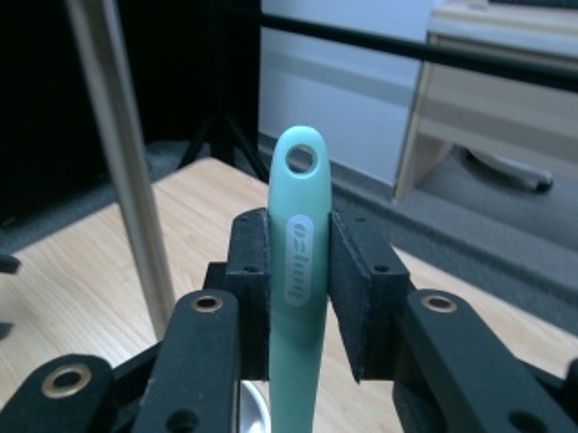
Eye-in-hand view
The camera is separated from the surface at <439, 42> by 127 centimeters.
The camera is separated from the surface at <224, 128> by 166 centimeters.
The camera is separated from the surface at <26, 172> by 145 centimeters.
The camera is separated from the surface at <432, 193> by 174 centimeters.
